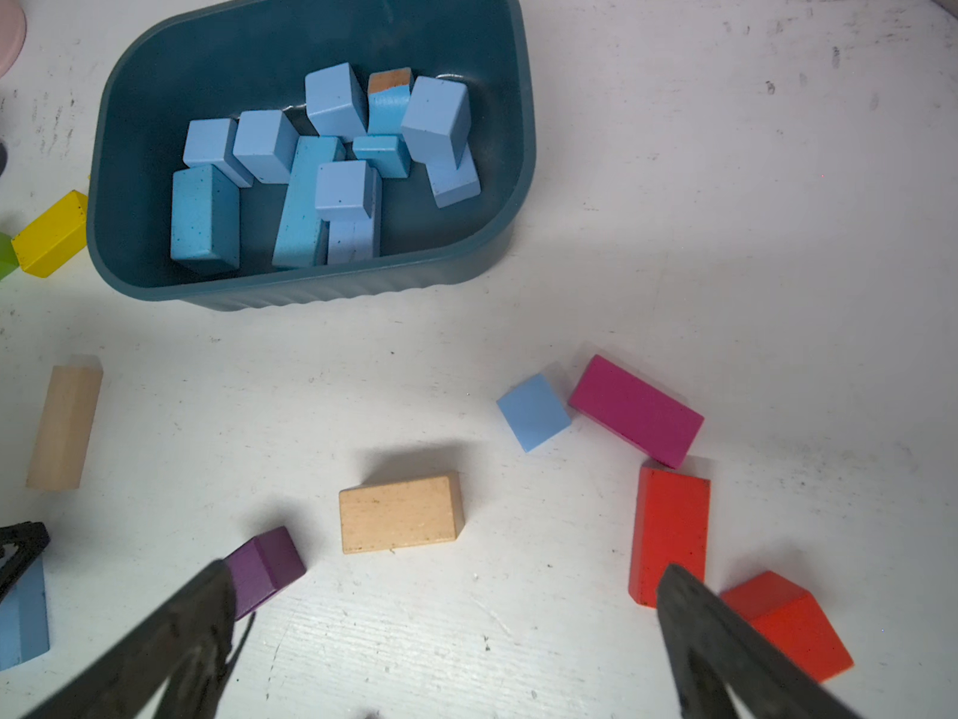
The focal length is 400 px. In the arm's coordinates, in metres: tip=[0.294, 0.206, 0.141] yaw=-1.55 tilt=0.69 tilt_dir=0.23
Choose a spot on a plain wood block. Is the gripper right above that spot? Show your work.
Plain wood block: at (410, 513)
Going straight down, the gripper lands at: (487, 508)
Gap right in the image ≈ -0.037 m
Gap up in the image ≈ 0.000 m
Image right, in the arm's axes = (cos(yaw), sin(yaw)) = (cos(-1.55), sin(-1.55)) = (0.021, -1.000)
Image up, in the arm's axes = (-sin(yaw), cos(yaw)) = (1.000, 0.021)
Move = gap right * image right + gap up * image up = -0.037 * (0.021, -1.000) + 0.000 * (1.000, 0.021) = (-0.001, 0.037) m
Target = tip + move = (0.294, 0.206) + (-0.001, 0.037) = (0.293, 0.243) m
Length of the move = sqrt((-0.001)^2 + 0.037^2) = 0.037 m
Lined up (within 0.02 m)? 0.037 >= 0.02, so no
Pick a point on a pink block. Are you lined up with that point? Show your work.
Pink block: at (614, 398)
Going straight down, the gripper lands at: (487, 508)
Gap right in the image ≈ 0.067 m
Gap up in the image ≈ 0.056 m
Image right, in the arm's axes = (cos(yaw), sin(yaw)) = (cos(-1.55), sin(-1.55)) = (0.021, -1.000)
Image up, in the arm's axes = (-sin(yaw), cos(yaw)) = (1.000, 0.021)
Move = gap right * image right + gap up * image up = 0.067 * (0.021, -1.000) + 0.056 * (1.000, 0.021) = (0.057, -0.066) m
Target = tip + move = (0.294, 0.206) + (0.057, -0.066) = (0.351, 0.140) m
Length of the move = sqrt(0.057^2 + (-0.066)^2) = 0.087 m
Lined up (within 0.02 m)? 0.087 >= 0.02, so no
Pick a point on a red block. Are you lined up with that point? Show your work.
Red block: at (781, 610)
Going straight down, the gripper lands at: (487, 508)
Gap right in the image ≈ 0.127 m
Gap up in the image ≈ -0.032 m
Image right, in the arm's axes = (cos(yaw), sin(yaw)) = (cos(-1.55), sin(-1.55)) = (0.021, -1.000)
Image up, in the arm's axes = (-sin(yaw), cos(yaw)) = (1.000, 0.021)
Move = gap right * image right + gap up * image up = 0.127 * (0.021, -1.000) + (-0.032) * (1.000, 0.021) = (-0.029, -0.128) m
Target = tip + move = (0.294, 0.206) + (-0.029, -0.128) = (0.265, 0.078) m
Length of the move = sqrt((-0.029)^2 + (-0.128)^2) = 0.131 m
Lined up (within 0.02 m)? 0.131 >= 0.02, so no
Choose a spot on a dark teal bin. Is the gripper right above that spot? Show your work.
Dark teal bin: at (226, 58)
Going straight down, the gripper lands at: (487, 508)
Gap right in the image ≈ -0.169 m
Gap up in the image ≈ 0.266 m
Image right, in the arm's axes = (cos(yaw), sin(yaw)) = (cos(-1.55), sin(-1.55)) = (0.021, -1.000)
Image up, in the arm's axes = (-sin(yaw), cos(yaw)) = (1.000, 0.021)
Move = gap right * image right + gap up * image up = -0.169 * (0.021, -1.000) + 0.266 * (1.000, 0.021) = (0.262, 0.175) m
Target = tip + move = (0.294, 0.206) + (0.262, 0.175) = (0.556, 0.381) m
Length of the move = sqrt(0.262^2 + 0.175^2) = 0.315 m
Lined up (within 0.02 m)? 0.315 >= 0.02, so no
